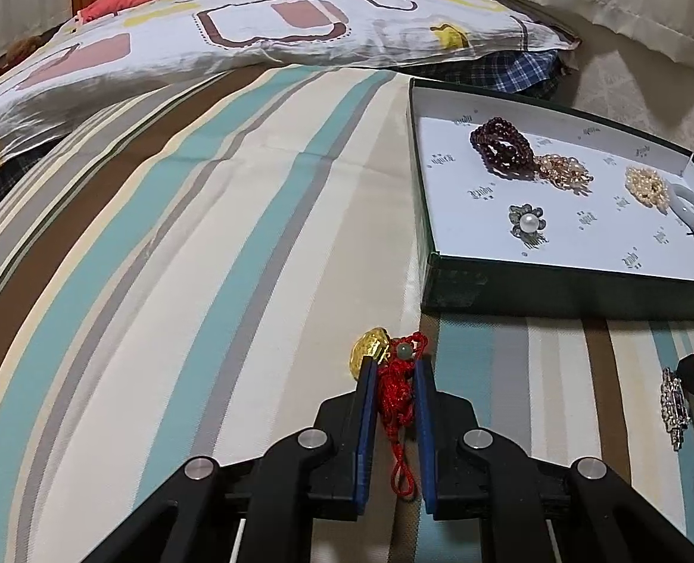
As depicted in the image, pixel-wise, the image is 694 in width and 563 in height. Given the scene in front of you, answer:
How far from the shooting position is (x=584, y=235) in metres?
0.193

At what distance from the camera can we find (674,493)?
0.295ft

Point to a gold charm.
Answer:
(369, 352)

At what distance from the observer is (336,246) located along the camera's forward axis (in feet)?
0.599

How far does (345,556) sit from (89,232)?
225 millimetres

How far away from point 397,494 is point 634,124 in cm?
104.8

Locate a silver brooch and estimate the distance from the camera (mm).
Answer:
(674, 411), 113 mm

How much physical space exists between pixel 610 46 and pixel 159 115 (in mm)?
1017

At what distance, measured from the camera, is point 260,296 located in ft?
0.534

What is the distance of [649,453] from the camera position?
0.105 meters

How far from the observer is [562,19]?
0.691 m

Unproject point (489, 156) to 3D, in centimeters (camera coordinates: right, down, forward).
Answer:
(9.6, -8.7, 22.8)

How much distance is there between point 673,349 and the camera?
13.8 centimetres

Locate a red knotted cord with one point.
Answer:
(397, 394)

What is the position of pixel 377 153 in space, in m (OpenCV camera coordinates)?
(0.019, -0.088, 0.242)

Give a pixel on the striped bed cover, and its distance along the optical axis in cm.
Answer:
(189, 252), 18.0 cm

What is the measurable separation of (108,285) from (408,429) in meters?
0.163

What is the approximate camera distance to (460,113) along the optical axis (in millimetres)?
279

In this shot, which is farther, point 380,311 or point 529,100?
point 529,100

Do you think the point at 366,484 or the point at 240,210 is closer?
the point at 366,484

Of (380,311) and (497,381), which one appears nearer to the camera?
(497,381)
